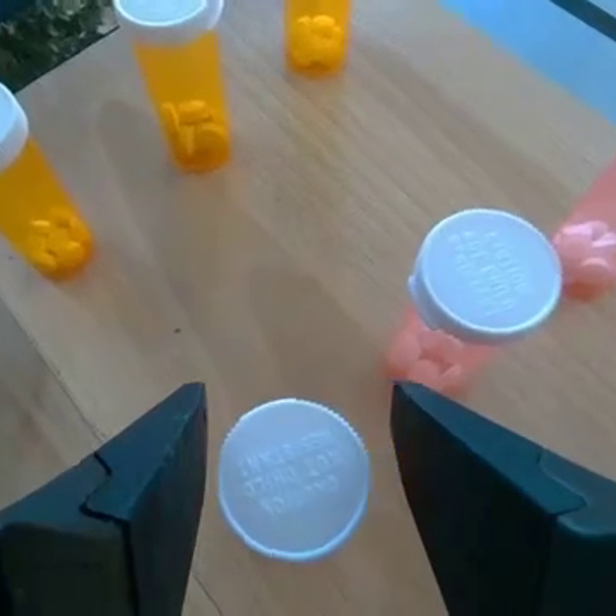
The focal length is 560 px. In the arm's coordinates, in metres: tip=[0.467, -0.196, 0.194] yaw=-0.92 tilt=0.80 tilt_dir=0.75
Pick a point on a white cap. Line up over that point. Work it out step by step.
White cap: at (296, 462)
Spot straight below the gripper: (309, 402)
Gap right in the image ≈ -0.003 m
Gap up in the image ≈ -0.014 m
Image right, in the arm's axes = (cos(yaw), sin(yaw)) = (cos(-0.92), sin(-0.92)) = (0.606, -0.796)
Image up, in the arm's axes = (-sin(yaw), cos(yaw)) = (0.796, 0.606)
Move = gap right × image right + gap up × image up = -0.003 × (0.606, -0.796) + (-0.014) × (0.796, 0.606) = (-0.013, -0.006) m
New position = tip + move = (0.467, -0.196) + (-0.013, -0.006) = (0.454, -0.202) m
Length of the move = √((-0.013)² + (-0.006)²) = 0.014 m
Already lined up (within 0.02 m)? 0.014 < 0.02, so yes
